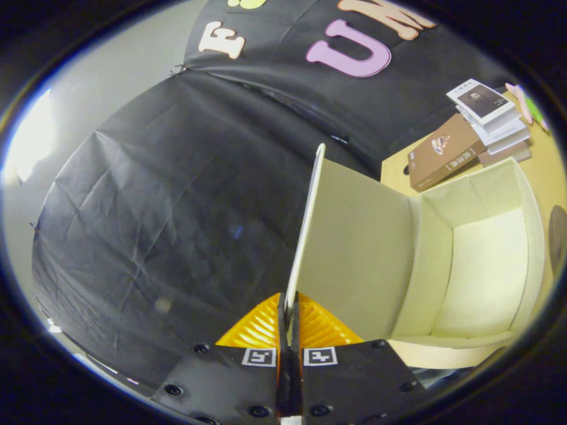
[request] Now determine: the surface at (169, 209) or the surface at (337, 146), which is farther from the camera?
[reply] surface at (337, 146)
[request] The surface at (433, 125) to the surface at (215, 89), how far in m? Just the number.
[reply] 1.069
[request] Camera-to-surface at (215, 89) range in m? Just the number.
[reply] 0.732
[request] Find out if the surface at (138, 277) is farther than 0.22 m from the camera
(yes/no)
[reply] Yes.
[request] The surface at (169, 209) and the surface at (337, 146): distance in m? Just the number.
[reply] 0.818
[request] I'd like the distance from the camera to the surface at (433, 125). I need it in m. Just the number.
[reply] 0.616
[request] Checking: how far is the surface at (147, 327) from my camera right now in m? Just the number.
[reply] 0.374
